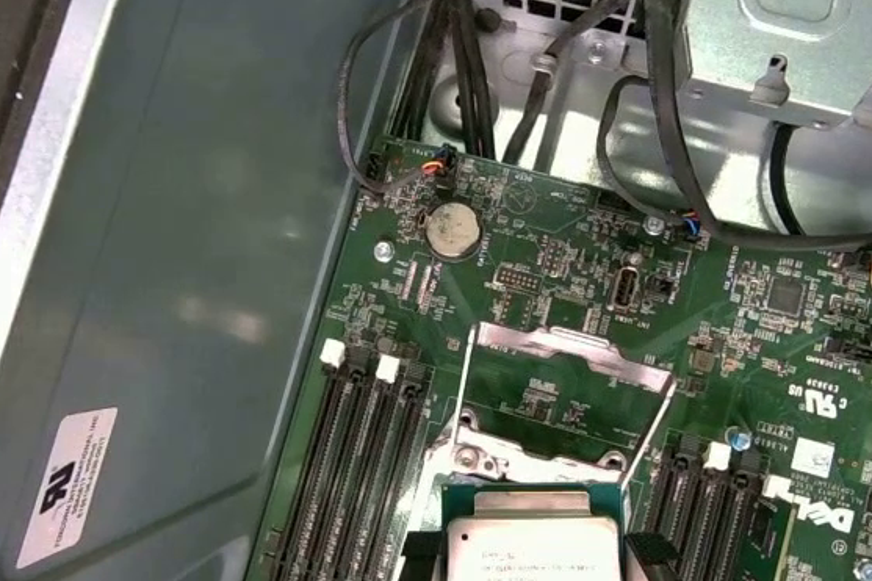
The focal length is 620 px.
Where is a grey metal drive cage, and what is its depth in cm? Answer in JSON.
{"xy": [814, 2], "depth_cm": 14.8}
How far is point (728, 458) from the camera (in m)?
0.209
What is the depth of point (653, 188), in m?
0.243
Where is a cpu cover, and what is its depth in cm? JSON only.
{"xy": [567, 343], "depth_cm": 22.5}
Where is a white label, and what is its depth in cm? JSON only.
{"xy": [72, 486], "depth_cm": 12.5}
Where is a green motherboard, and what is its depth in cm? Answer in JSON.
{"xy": [581, 268], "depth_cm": 22.9}
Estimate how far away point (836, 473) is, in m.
0.216
